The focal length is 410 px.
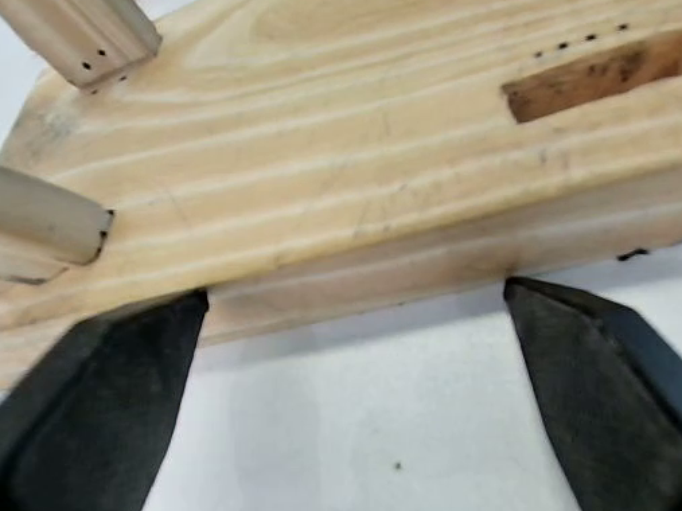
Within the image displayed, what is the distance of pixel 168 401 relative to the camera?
0.077 metres

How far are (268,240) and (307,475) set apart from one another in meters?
0.058

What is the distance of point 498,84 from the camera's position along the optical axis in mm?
103

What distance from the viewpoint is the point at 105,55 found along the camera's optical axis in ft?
0.585

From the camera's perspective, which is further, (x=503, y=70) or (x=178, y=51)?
(x=178, y=51)

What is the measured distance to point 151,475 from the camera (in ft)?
0.234

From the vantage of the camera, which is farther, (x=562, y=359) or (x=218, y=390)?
(x=218, y=390)

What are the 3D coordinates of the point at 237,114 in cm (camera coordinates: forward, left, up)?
(12.7, 3.2, 4.3)

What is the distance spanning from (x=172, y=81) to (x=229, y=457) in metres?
0.134

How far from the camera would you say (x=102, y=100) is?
17.3 cm

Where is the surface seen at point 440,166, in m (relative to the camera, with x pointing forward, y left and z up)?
(0.094, -0.023, 0.020)

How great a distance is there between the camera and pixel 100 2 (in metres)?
0.164

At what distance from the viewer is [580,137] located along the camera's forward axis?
0.278 feet

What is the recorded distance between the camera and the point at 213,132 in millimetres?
128

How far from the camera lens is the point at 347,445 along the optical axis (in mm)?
96

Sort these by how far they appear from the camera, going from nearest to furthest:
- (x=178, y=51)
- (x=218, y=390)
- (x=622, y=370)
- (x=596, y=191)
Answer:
(x=622, y=370) → (x=596, y=191) → (x=218, y=390) → (x=178, y=51)

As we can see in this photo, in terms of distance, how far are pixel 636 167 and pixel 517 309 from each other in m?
0.035

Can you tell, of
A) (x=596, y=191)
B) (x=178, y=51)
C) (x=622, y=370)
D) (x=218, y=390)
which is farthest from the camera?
(x=178, y=51)

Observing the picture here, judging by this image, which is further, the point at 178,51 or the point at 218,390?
the point at 178,51

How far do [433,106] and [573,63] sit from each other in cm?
3.4

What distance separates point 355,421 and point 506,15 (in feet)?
0.383

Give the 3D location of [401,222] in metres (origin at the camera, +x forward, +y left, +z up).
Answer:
(0.089, -0.013, 0.007)
